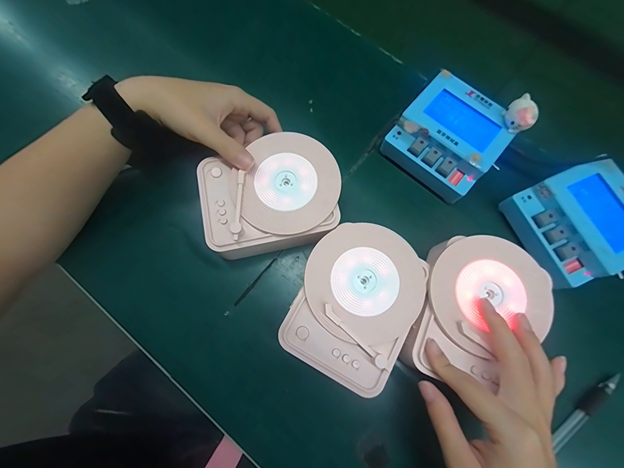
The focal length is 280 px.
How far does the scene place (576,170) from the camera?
27.3cm

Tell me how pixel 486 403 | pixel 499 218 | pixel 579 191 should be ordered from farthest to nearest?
pixel 499 218
pixel 579 191
pixel 486 403

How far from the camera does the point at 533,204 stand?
281 millimetres

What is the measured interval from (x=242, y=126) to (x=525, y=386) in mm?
339

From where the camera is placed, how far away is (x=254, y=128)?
312mm

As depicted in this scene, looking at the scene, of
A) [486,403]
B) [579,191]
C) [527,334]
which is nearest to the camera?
[486,403]

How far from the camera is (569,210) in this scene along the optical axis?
265 millimetres

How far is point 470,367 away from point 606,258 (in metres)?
0.160

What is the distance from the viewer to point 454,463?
7.55 inches

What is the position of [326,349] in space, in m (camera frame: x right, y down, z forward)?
(0.012, 0.095, 0.231)

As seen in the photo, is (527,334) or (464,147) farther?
(464,147)

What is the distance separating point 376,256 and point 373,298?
3.6cm

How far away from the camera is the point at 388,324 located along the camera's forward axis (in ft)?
0.838

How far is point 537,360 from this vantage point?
209mm

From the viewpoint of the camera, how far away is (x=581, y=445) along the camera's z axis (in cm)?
29.6

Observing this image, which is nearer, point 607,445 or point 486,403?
point 486,403

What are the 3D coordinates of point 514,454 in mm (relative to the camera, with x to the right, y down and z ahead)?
(124, 135, 170)

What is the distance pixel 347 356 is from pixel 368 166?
0.212m

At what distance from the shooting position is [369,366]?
226 mm

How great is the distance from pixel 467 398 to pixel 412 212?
20.5 cm

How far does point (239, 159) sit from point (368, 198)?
0.547 ft

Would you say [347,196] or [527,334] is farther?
[347,196]

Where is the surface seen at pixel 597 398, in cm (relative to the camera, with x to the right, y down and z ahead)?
(26.0, 15.1, 25.6)
